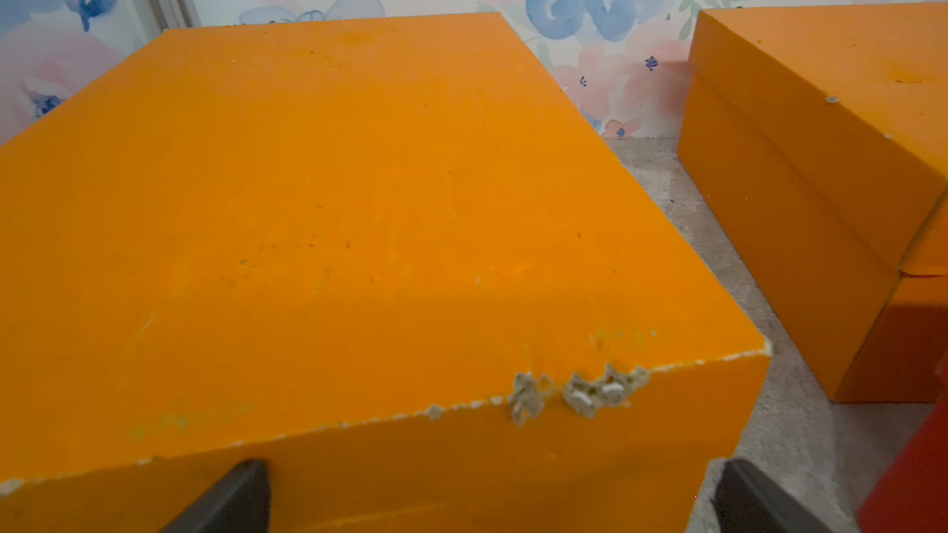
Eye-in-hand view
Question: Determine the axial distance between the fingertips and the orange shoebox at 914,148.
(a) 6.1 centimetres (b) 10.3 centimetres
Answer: (b) 10.3 centimetres

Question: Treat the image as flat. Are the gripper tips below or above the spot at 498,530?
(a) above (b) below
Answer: (a) above

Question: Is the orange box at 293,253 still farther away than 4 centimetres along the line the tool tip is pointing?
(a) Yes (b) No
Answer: (a) Yes

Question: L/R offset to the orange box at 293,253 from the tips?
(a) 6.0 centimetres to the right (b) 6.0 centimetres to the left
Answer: (b) 6.0 centimetres to the left

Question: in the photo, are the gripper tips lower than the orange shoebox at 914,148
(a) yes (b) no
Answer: (a) yes

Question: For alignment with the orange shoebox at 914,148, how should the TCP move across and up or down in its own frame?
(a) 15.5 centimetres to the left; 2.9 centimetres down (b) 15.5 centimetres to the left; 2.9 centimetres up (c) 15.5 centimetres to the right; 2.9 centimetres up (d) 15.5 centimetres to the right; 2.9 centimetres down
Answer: (c) 15.5 centimetres to the right; 2.9 centimetres up

